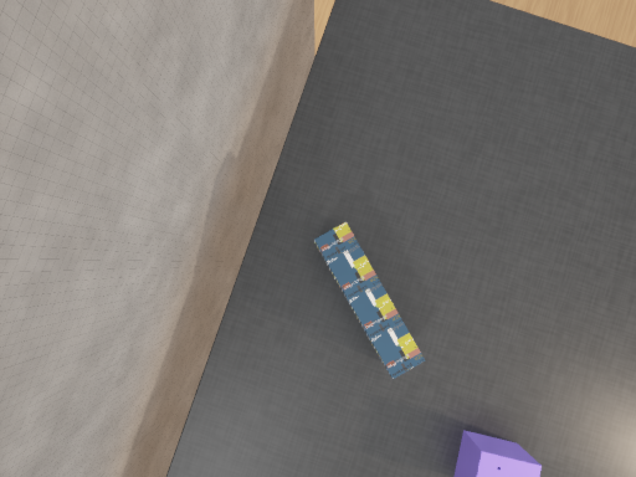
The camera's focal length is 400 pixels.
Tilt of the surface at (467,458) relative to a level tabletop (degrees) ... 90
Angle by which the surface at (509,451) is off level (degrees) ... 90
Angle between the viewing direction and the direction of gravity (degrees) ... 4
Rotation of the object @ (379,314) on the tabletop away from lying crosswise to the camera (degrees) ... 61
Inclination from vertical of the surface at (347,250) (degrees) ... 90
